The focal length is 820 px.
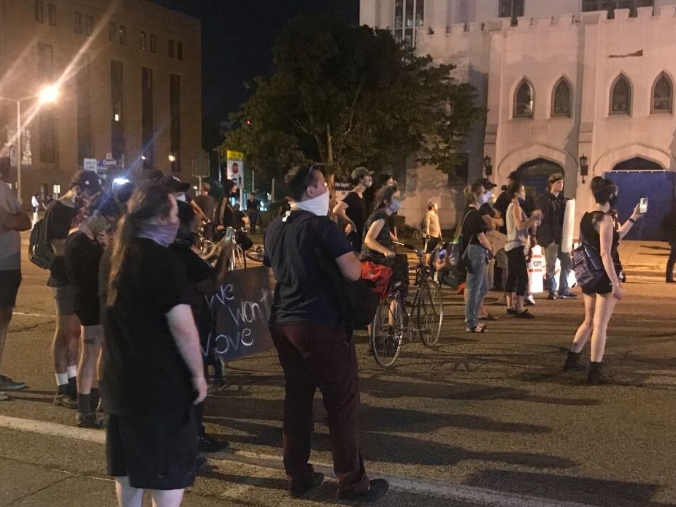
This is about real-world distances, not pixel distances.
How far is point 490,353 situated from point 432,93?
24674mm

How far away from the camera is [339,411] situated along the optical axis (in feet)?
14.7

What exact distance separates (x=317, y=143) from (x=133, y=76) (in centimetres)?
4984

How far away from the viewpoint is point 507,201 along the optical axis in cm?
1142

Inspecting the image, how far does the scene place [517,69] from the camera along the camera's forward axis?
33.2 metres

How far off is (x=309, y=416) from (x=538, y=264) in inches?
345

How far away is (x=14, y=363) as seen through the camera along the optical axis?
819 cm

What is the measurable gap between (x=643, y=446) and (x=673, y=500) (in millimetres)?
968

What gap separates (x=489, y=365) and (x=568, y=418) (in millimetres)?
1883

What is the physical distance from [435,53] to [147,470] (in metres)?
32.4

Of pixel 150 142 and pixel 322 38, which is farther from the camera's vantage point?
pixel 150 142

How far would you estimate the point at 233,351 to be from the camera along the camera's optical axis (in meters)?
7.16

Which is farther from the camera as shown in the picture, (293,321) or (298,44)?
(298,44)

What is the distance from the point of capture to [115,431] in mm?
3692

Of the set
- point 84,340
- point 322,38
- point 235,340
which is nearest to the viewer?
point 84,340

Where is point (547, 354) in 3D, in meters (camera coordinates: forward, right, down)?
(8.64, 2.22, 1.07)

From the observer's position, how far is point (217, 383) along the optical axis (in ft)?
23.8

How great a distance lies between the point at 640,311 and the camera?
11.9 meters

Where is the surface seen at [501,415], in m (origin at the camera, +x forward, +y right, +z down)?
(6.39, 1.28, 1.27)

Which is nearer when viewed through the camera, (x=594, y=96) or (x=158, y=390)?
(x=158, y=390)

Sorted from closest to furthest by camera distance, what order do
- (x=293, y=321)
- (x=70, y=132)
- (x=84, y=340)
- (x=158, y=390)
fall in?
1. (x=158, y=390)
2. (x=293, y=321)
3. (x=84, y=340)
4. (x=70, y=132)

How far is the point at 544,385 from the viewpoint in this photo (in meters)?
7.32

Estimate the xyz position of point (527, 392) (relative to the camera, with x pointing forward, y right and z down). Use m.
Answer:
(7.08, 1.65, 1.21)
